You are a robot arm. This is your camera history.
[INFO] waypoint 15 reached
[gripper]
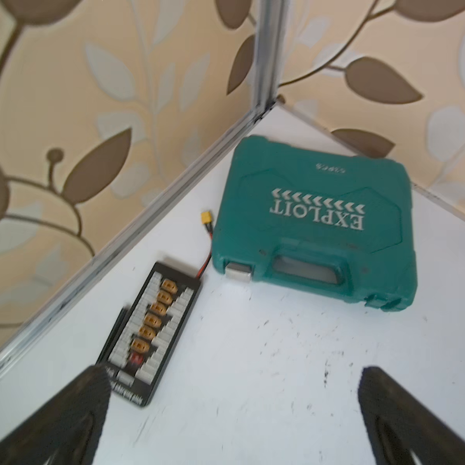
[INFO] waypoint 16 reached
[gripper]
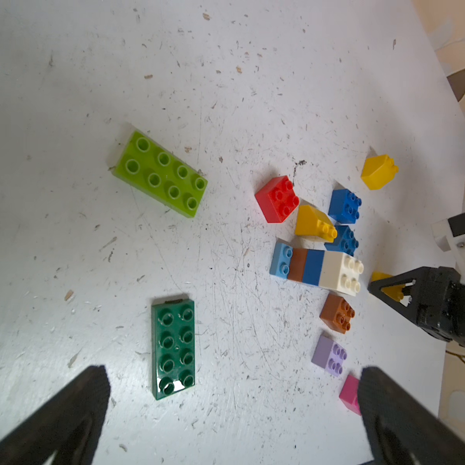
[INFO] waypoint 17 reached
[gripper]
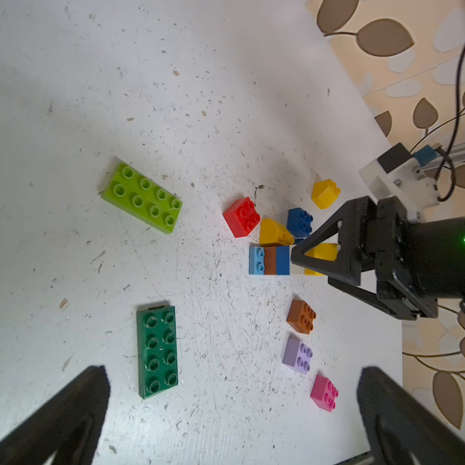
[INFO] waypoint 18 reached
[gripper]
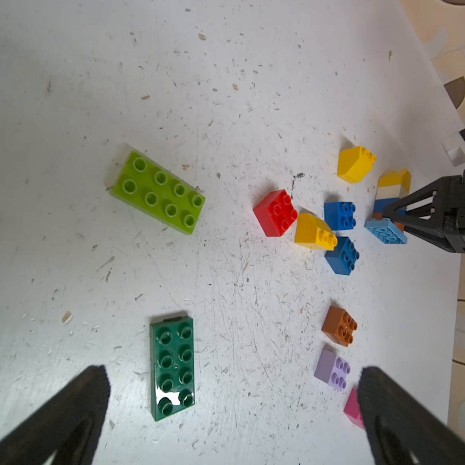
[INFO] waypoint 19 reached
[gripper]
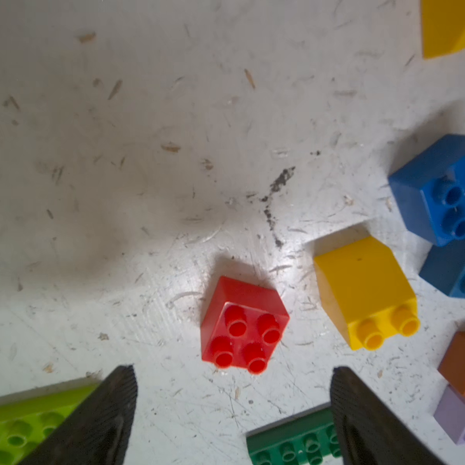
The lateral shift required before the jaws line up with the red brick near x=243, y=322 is 4 millimetres right.
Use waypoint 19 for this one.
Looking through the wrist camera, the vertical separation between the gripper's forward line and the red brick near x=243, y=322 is 9 millimetres up.
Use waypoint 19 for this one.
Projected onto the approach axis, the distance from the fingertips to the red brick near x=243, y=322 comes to 18 millimetres.
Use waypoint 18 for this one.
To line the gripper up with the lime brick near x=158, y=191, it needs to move 54 millimetres left.
